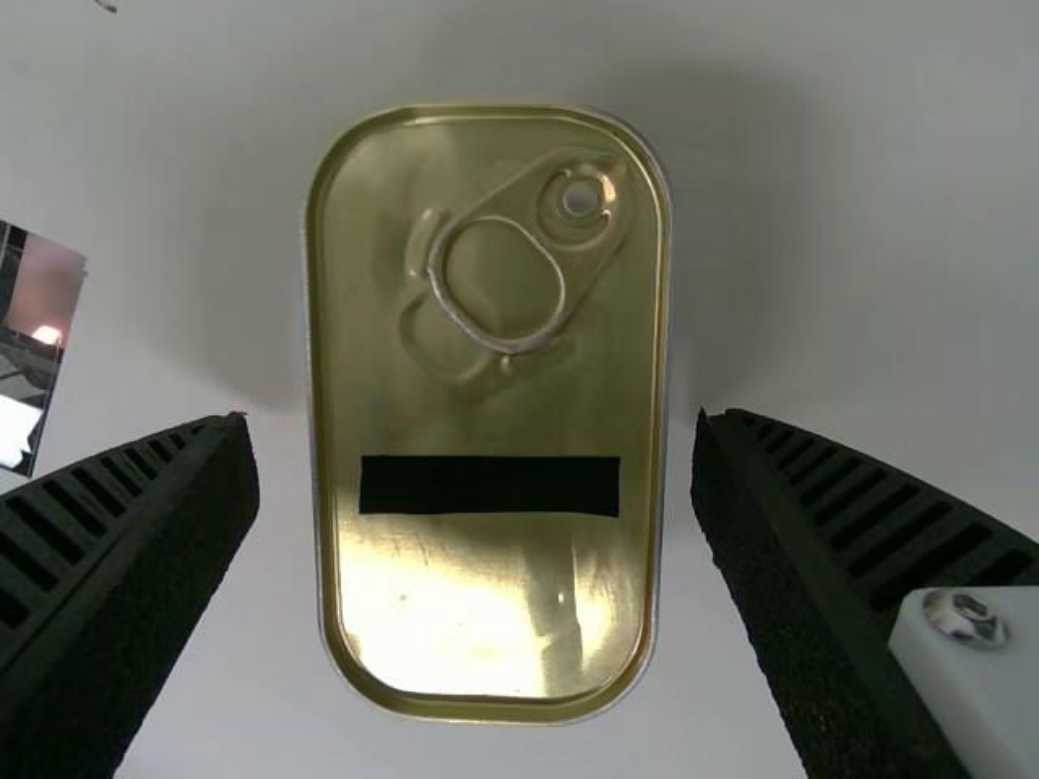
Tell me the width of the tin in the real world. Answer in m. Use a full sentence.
The breadth of the tin is about 0.061 m.
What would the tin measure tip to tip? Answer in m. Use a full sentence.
The estimated length of the tin is 0.109 m.
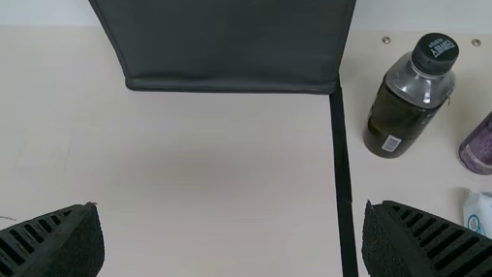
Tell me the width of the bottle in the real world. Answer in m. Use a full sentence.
The breadth of the bottle is about 0.069 m.
